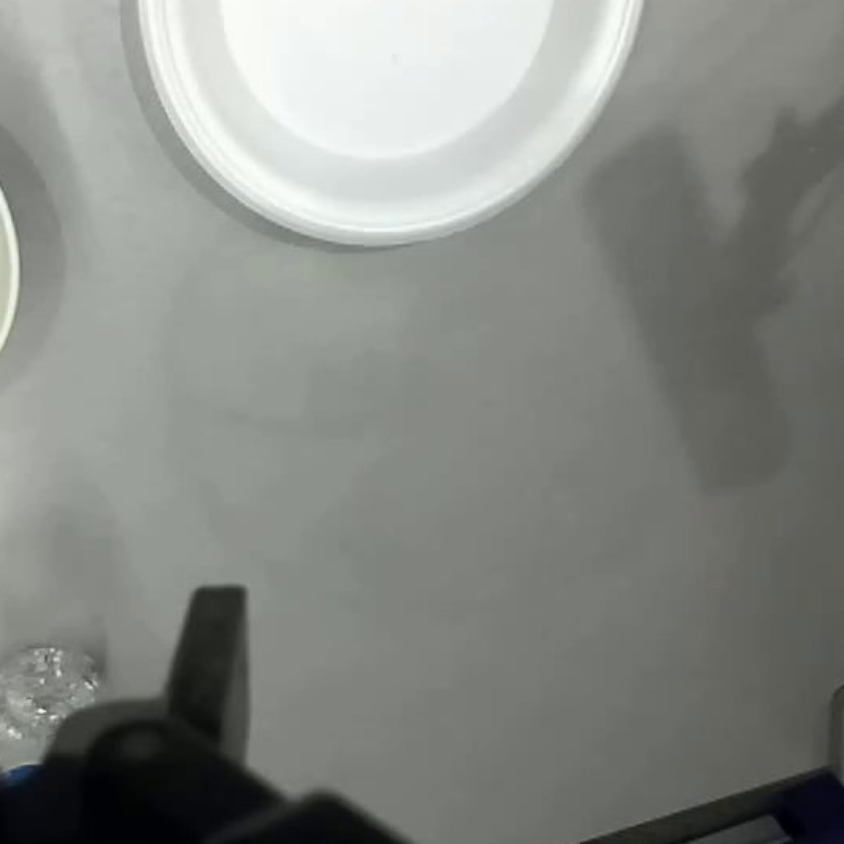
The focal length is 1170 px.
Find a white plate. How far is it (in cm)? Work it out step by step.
Location: (385, 38)
Opposite edges: (151, 73), (619, 73)
Apparent size = 619 − 151 = 468 px
Real size ≈ 21.3 cm
Distance = focal length × real size / apparent size = 1170 × 21.3 / 468 = 53.2 cm
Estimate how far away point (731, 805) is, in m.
0.86
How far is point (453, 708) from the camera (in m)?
0.75
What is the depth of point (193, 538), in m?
0.65
